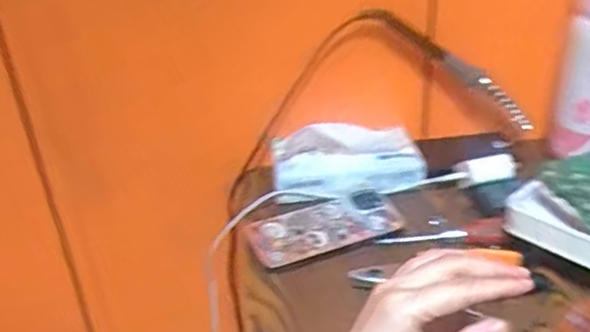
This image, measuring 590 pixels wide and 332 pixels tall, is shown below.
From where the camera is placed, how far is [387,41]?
639mm

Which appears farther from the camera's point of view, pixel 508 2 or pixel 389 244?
pixel 508 2

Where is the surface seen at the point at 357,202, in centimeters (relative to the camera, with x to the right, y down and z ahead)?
(6.3, 3.7, 60.6)

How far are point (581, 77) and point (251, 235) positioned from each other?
0.353 meters

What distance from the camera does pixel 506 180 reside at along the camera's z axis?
61.9cm

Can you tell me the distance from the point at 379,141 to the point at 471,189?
10.5 centimetres

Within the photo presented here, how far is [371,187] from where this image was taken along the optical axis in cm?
61.9

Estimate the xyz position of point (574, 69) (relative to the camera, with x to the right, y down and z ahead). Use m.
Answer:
(0.271, -0.093, 0.592)

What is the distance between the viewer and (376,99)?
717 mm

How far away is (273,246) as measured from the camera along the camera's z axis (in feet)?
1.849

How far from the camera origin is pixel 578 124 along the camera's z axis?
0.620 m

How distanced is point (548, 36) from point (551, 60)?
34 mm

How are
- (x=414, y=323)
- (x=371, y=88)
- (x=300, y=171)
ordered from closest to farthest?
(x=414, y=323)
(x=300, y=171)
(x=371, y=88)

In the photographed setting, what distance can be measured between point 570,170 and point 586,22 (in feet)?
0.485

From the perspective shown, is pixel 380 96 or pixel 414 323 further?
pixel 380 96

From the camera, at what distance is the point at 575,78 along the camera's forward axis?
0.594 meters

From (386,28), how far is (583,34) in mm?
183

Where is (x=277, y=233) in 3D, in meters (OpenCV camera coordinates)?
(-0.017, 0.064, 0.575)

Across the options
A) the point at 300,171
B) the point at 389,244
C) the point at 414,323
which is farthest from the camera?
the point at 300,171

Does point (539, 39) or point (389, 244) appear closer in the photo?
point (389, 244)

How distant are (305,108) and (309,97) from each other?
17 mm

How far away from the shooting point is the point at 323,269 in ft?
1.806

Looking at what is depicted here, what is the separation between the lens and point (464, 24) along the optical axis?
0.648 meters
